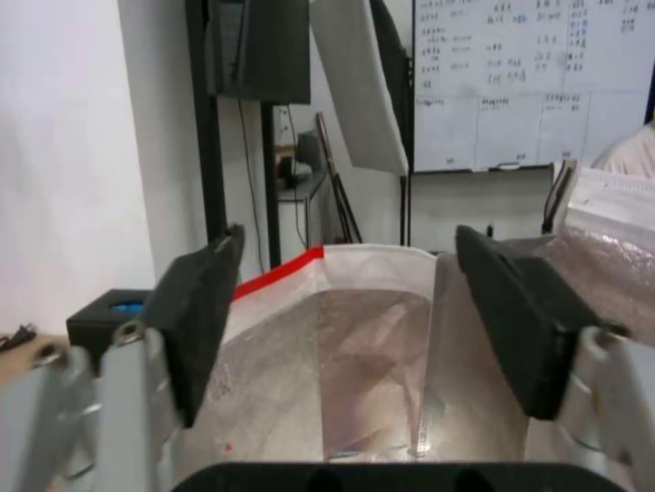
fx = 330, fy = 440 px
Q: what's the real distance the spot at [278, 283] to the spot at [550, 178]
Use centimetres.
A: The real-world distance between the spot at [278, 283] and the spot at [550, 178] is approximately 298 centimetres.
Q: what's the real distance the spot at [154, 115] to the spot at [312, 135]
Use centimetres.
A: The real-world distance between the spot at [154, 115] and the spot at [312, 135] is approximately 194 centimetres.
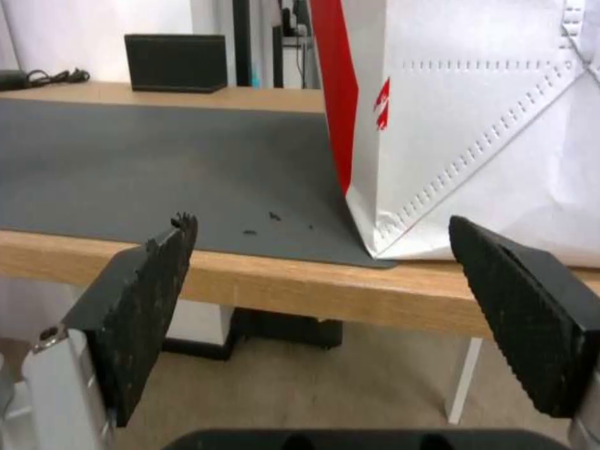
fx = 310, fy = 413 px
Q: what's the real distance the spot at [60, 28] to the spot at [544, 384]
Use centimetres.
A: The real-world distance between the spot at [60, 28] and the spot at [544, 384] is approximately 117 centimetres.
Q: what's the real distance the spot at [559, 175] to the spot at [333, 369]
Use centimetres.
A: The real-world distance between the spot at [559, 175] and the spot at [333, 369] is approximately 110 centimetres.
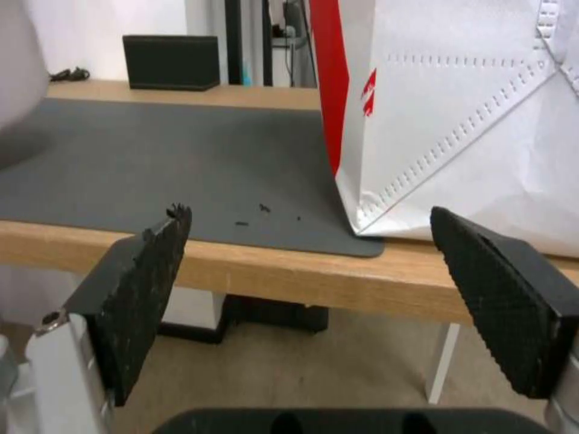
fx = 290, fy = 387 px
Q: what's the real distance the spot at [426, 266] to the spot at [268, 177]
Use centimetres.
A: The real-world distance between the spot at [426, 266] and the spot at [268, 177] is approximately 19 centimetres.
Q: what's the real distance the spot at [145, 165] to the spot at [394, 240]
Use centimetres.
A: The real-world distance between the spot at [145, 165] and the spot at [394, 240] is approximately 31 centimetres.
